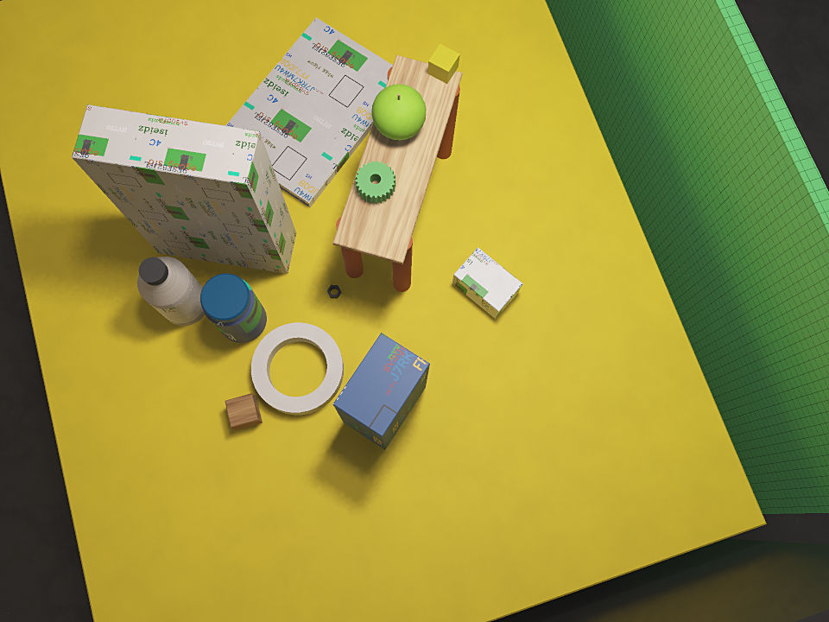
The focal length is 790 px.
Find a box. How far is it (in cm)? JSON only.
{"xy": [190, 187], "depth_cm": 79.5}
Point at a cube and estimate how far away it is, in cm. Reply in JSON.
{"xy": [443, 63], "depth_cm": 91.0}
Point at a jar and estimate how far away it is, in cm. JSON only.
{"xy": [233, 307], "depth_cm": 91.0}
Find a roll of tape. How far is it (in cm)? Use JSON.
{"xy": [280, 341], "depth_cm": 99.5}
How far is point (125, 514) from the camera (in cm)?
96.1
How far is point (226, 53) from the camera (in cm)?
112.7
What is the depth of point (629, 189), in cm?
125.5
